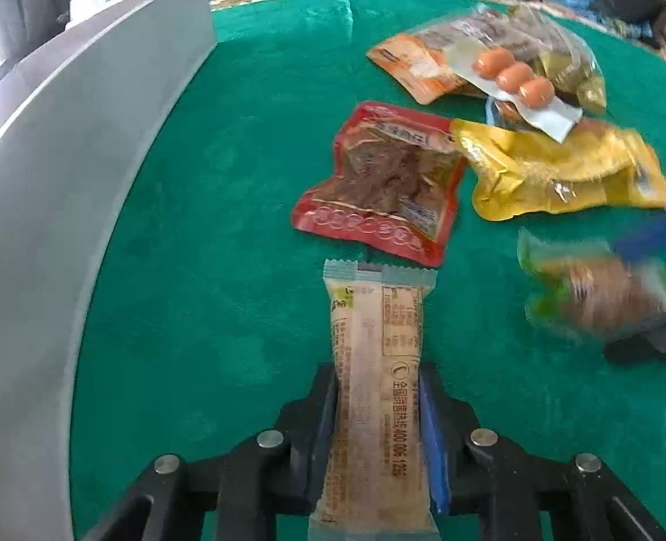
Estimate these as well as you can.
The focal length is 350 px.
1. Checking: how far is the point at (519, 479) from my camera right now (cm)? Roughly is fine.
about 6 cm
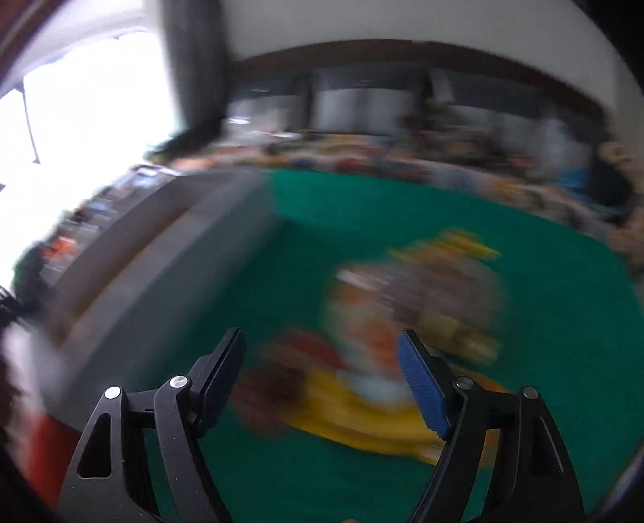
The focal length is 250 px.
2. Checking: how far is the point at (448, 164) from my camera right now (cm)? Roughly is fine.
about 68 cm
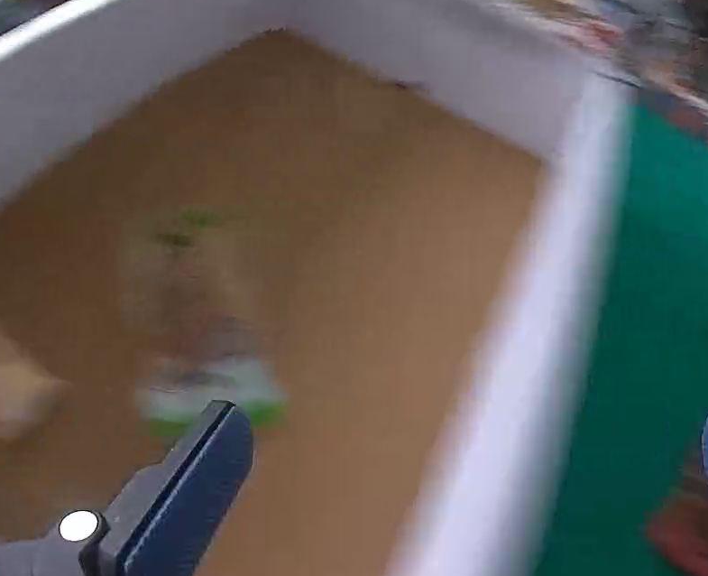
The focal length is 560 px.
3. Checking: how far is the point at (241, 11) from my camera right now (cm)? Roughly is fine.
about 41 cm
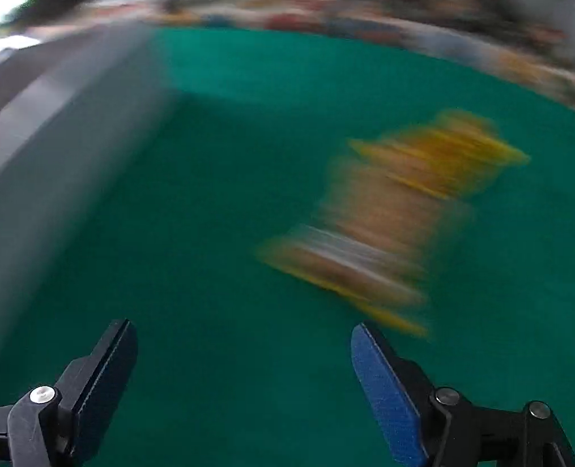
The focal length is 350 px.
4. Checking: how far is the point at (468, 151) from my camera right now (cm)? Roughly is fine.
about 26 cm
